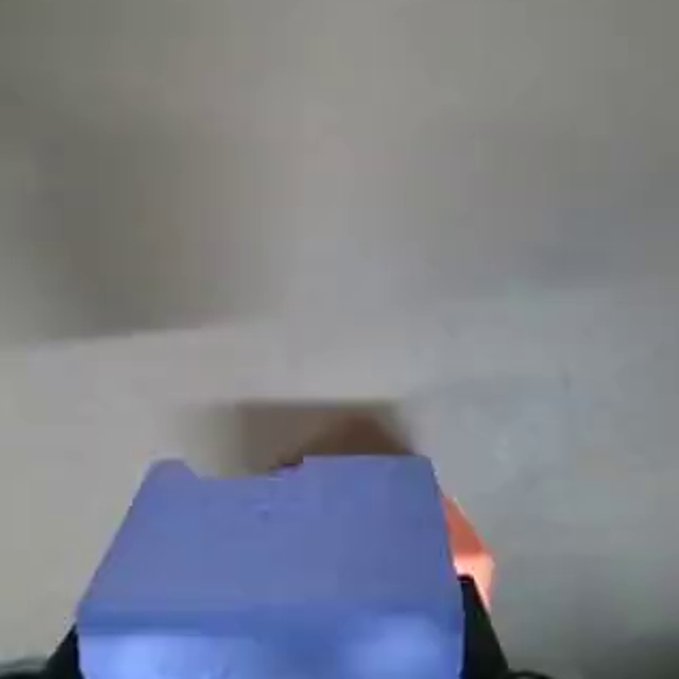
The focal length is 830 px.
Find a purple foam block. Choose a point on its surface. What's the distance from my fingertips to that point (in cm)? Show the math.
Where the fingertips would meet: at (294, 602), depth ≈ 15.6 cm
Purple foam block: at (267, 620), depth ≈ 11.7 cm
Ahead = object depth - fingertip depth = 11.7 - 15.6 = -3.9 cm
Right of the fingertips ≈ -0.2 cm
Down from the fingertips ≈ -1.1 cm
Straight-line distance = √(ahead² + right² + down²) = √((-3.9)² + (-0.2)² + (-1.1)²) = 4.1 cm
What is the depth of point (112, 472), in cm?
28.2
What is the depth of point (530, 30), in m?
0.27
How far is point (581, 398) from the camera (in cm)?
30.7
